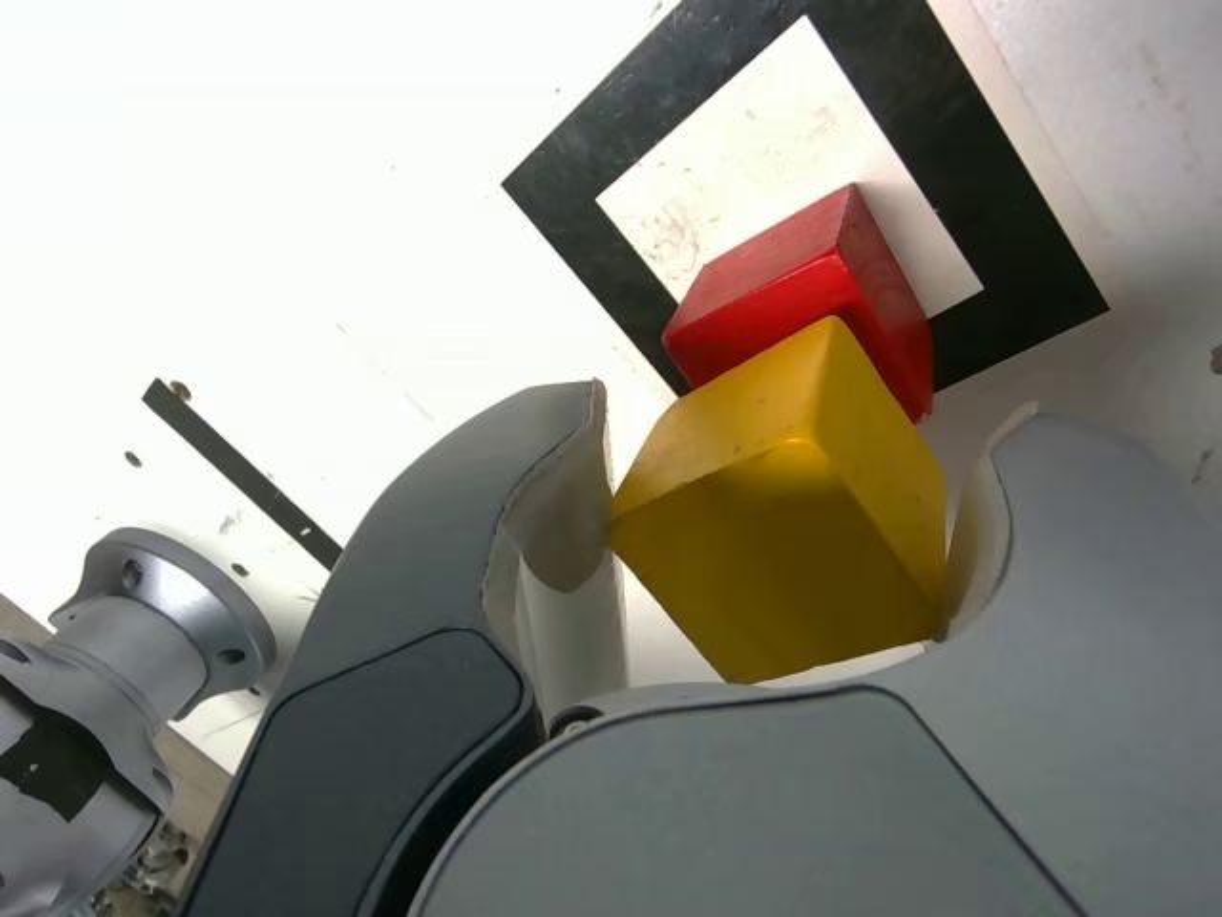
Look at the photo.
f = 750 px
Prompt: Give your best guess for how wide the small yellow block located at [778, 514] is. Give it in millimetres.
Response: 52 millimeters

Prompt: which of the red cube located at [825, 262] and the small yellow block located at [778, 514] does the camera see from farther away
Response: the red cube

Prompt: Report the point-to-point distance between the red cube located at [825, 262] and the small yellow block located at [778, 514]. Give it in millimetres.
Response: 54 millimeters

